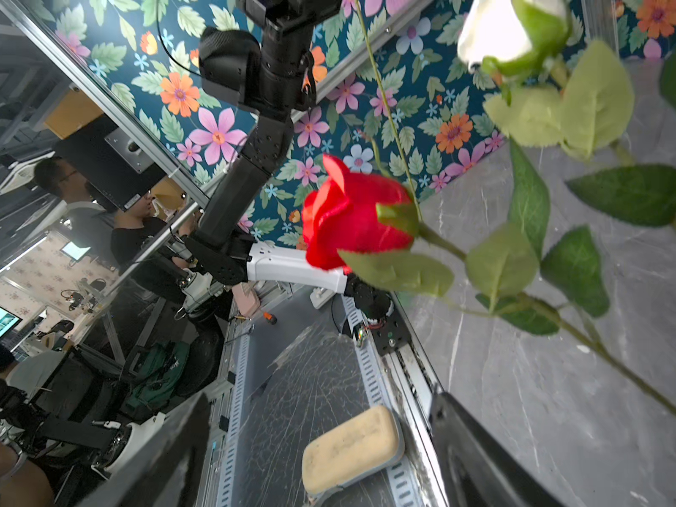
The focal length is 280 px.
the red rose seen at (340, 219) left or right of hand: right
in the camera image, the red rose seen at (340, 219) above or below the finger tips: above
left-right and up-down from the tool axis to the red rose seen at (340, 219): right: 11 mm; up: 40 mm
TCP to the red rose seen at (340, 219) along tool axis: 57 mm
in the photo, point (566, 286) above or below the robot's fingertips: above
